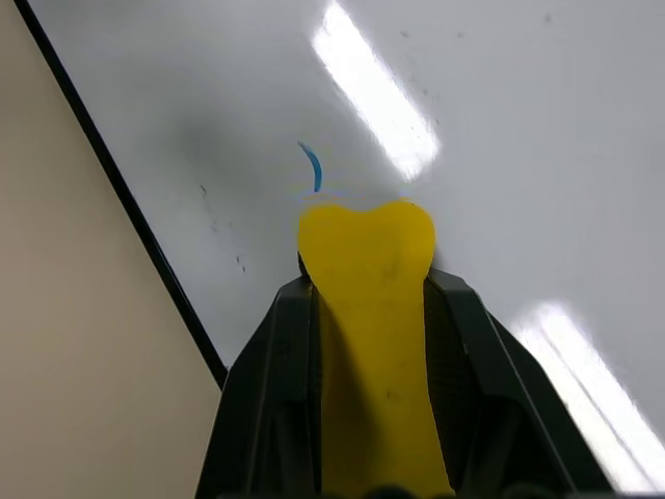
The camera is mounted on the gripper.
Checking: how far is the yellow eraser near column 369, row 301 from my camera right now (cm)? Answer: 9 cm
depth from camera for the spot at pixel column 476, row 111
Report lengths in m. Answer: 0.11 m
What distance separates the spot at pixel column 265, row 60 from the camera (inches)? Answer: 5 in
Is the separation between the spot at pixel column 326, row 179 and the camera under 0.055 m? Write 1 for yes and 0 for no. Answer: 0
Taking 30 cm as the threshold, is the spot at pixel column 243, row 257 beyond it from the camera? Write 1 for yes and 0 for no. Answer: 0
